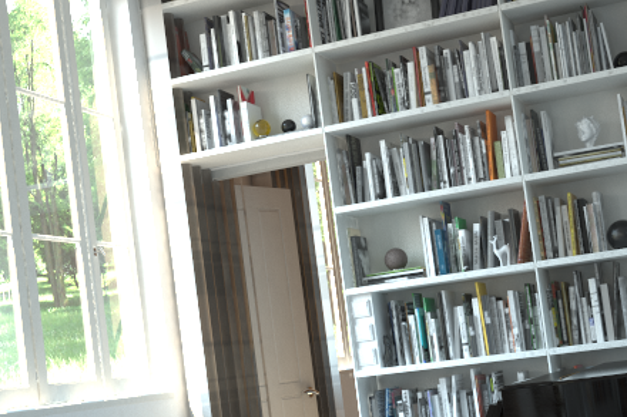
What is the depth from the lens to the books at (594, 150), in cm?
539.3
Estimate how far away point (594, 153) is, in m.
5.390
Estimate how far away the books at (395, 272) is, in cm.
572.3
